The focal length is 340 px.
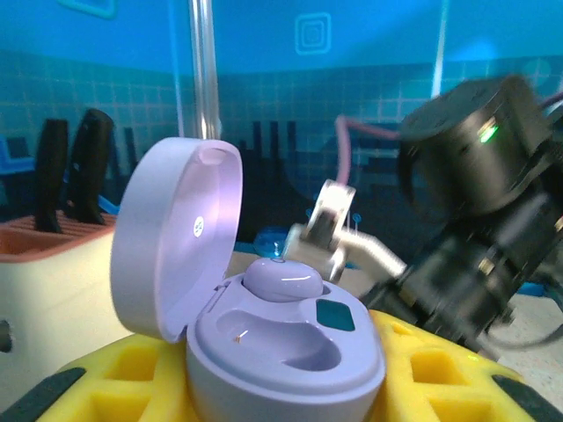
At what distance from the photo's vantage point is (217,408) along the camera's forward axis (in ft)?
0.18

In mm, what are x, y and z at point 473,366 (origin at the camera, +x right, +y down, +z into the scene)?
(36, 29, 63)

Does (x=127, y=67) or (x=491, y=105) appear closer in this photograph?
(x=491, y=105)

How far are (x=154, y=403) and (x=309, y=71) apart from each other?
748 millimetres

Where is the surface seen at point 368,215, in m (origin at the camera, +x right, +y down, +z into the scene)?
(0.191, 0.012, 0.754)

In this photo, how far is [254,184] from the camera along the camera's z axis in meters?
0.84

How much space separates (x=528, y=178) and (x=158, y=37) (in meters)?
0.71

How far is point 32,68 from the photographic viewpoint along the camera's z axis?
473 millimetres

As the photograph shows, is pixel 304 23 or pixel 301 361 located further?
pixel 304 23

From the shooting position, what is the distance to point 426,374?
0.226 feet

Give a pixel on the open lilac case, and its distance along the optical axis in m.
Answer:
[283,345], 0.069 m

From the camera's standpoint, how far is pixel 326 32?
2.265 feet

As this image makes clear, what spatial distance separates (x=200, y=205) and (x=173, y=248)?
1.7 centimetres

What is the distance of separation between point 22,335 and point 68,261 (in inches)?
3.12

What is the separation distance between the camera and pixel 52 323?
1.021ft

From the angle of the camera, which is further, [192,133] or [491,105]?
[192,133]

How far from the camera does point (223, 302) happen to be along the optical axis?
0.08 meters

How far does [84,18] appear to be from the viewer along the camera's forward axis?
537 millimetres
